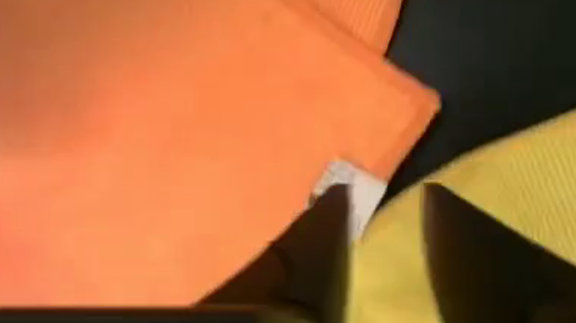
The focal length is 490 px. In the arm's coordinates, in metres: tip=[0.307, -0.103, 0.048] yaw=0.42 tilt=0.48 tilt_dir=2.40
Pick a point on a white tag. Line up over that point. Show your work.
White tag: pixel (367, 187)
Going straight down, the gripper lands at: (408, 195)
Offset right in the picture ≈ -0.014 m
Offset up in the picture ≈ 0.003 m
Picture right, in the arm's axes = (cos(yaw), sin(yaw)) = (cos(0.42), sin(0.42)) = (0.913, 0.408)
Picture up, in the arm's axes = (-sin(yaw), cos(yaw)) = (-0.408, 0.913)
Move = offset right × picture right + offset up × picture up = -0.014 × (0.913, 0.408) + 0.003 × (-0.408, 0.913) = (-0.014, -0.003) m
Goal = tip + move = (0.307, -0.103) + (-0.014, -0.003) = (0.293, -0.106) m
Distance to move = √((-0.014)² + (-0.003)²) = 0.014 m
Lined up already (within 0.02 m)? 0.014 < 0.02, so yes
